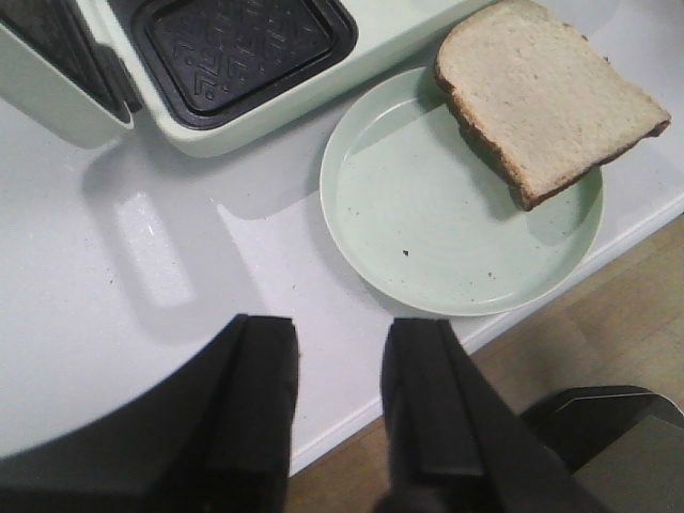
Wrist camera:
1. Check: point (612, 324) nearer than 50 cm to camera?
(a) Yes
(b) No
(b) No
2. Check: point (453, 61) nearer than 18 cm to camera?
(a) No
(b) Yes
(a) No
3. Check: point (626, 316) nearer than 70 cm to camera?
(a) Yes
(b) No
(b) No
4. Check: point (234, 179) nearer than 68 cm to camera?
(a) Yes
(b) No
(a) Yes
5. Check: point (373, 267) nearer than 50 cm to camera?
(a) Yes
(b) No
(a) Yes
